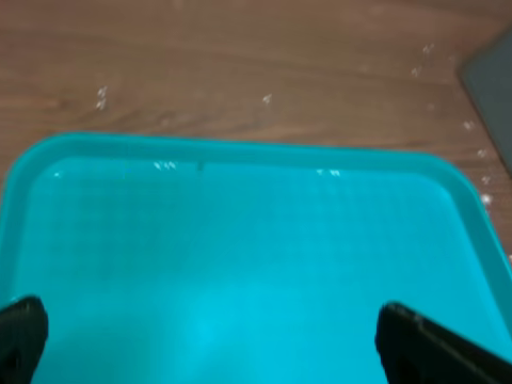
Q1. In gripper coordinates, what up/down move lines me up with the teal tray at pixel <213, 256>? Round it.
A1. down: 9 centimetres

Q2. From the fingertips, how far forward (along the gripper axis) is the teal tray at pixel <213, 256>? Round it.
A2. 15 centimetres

